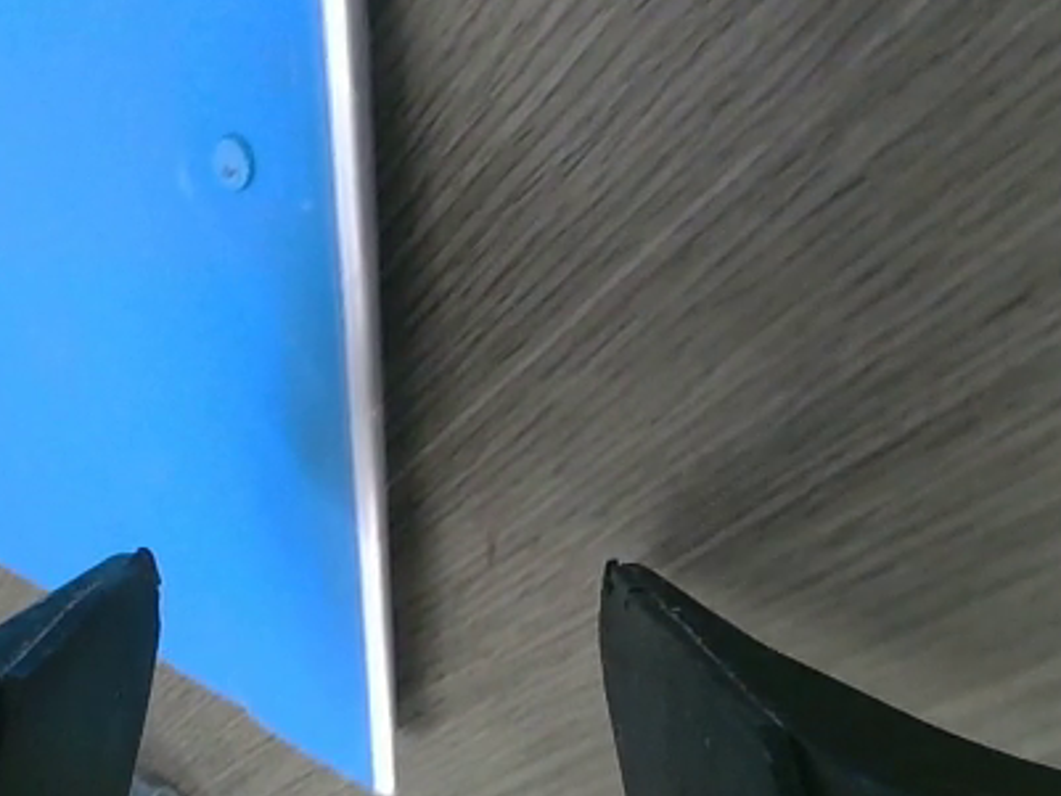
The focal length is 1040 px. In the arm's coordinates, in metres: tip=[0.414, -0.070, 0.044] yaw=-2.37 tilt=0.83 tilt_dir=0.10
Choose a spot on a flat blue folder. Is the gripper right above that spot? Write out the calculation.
Flat blue folder: pixel (17, 173)
Going straight down, the gripper lands at: (497, 514)
Gap right in the picture ≈ -0.110 m
Gap up in the picture ≈ 0.047 m
Picture right, in the arm's axes = (cos(yaw), sin(yaw)) = (cos(-2.37), sin(-2.37)) = (-0.717, -0.697)
Picture up, in the arm's axes = (-sin(yaw), cos(yaw)) = (0.697, -0.717)
Move = gap right × picture right + gap up × picture up = -0.110 × (-0.717, -0.697) + 0.047 × (0.697, -0.717) = (0.112, 0.043) m
New position = tip + move = (0.414, -0.070) + (0.112, 0.043) = (0.526, -0.027) m
Distance to move = √(0.112² + 0.043²) = 0.120 m
Lined up (within 0.02 m)? 0.120 ≥ 0.02, so no
